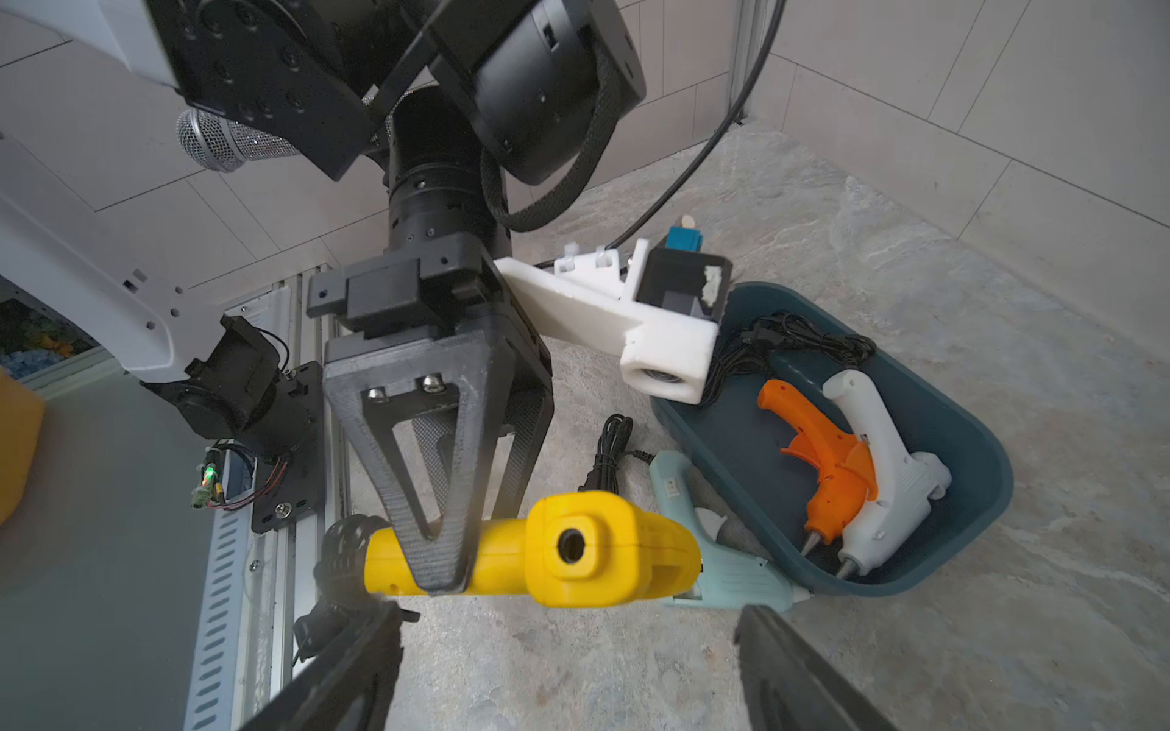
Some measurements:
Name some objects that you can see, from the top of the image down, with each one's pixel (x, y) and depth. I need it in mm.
dark blue plastic bin: [737, 444], 378 mm
orange glue gun: [843, 462], 319 mm
white glue gun: [905, 481], 291 mm
light teal glue gun: [729, 578], 301 mm

